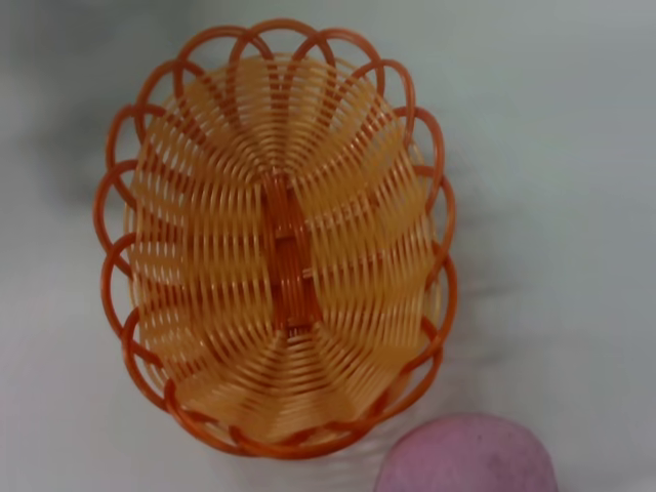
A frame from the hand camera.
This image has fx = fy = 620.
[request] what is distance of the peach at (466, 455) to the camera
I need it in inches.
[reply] Maybe 6.9 in.
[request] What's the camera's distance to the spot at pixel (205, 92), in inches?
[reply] About 10.4 in from the camera.
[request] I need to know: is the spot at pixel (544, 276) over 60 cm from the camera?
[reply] no
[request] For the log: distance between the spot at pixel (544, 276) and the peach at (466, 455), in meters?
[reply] roughly 0.098 m
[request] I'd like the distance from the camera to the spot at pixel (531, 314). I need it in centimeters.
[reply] Depth: 24.2 cm.
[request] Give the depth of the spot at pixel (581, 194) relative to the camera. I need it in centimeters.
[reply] Close to 26.5 cm.
